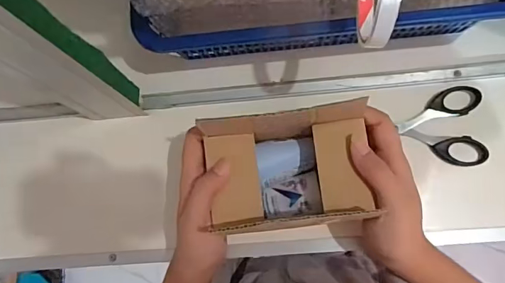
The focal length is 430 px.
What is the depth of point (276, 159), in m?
0.339
